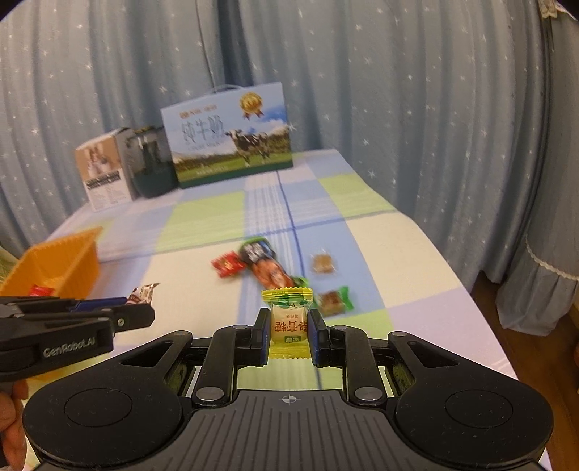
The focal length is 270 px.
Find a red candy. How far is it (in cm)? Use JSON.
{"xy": [228, 265], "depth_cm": 31.7}
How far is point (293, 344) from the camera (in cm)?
13.6
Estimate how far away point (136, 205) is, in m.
0.580
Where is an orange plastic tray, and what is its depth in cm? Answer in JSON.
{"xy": [77, 263], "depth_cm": 28.2}
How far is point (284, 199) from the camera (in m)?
0.477
